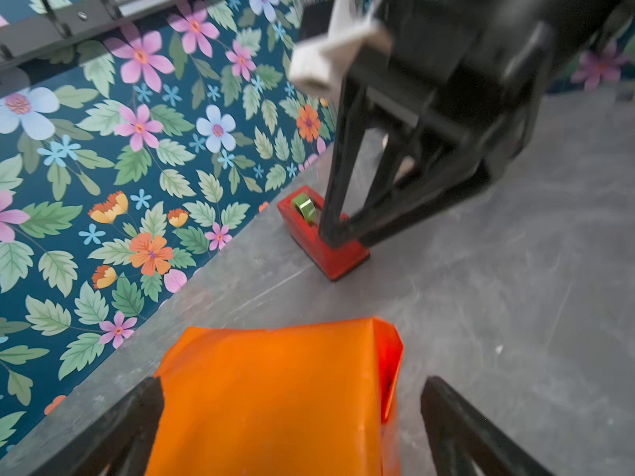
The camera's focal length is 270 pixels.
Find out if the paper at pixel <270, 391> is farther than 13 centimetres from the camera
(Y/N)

Y

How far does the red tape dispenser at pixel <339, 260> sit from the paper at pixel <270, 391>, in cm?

18.1 centimetres

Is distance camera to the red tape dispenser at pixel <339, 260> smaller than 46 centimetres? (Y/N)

Y

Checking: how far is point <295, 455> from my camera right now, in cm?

14.1 centimetres

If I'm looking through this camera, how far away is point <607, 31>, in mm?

108 millimetres

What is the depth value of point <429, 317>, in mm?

259 millimetres

